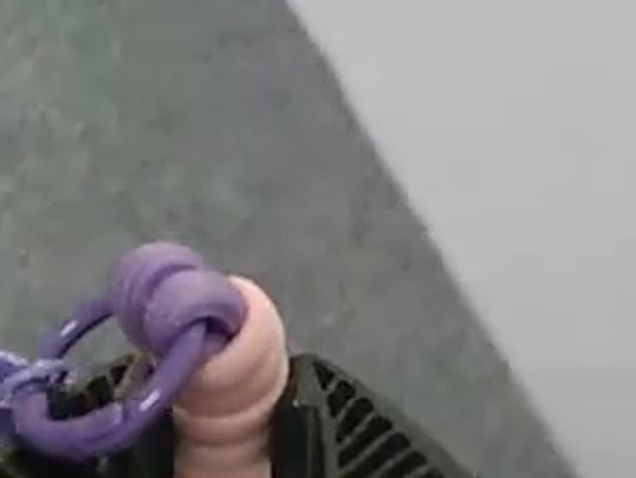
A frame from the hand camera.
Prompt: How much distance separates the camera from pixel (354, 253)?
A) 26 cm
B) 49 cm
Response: B

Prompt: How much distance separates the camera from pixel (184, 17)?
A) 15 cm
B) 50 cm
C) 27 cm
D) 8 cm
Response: B

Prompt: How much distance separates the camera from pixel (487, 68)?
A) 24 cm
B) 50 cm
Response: B

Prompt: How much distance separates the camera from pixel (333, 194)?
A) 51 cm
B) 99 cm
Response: A

